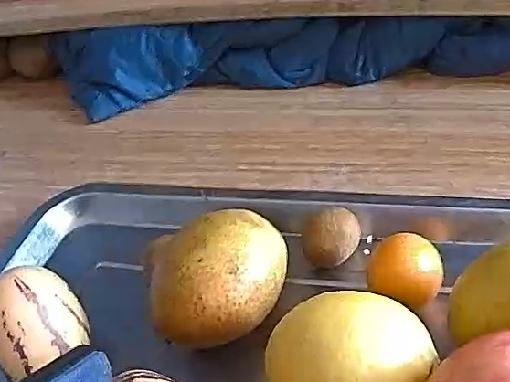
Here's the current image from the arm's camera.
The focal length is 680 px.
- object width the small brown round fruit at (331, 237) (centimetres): 2.8
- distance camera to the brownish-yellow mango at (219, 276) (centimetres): 26.7
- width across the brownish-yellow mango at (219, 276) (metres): 0.058
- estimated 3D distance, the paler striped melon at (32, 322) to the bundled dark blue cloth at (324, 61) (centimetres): 28.6
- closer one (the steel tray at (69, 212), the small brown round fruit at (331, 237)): small brown round fruit
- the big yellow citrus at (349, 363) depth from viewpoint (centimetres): 22.2
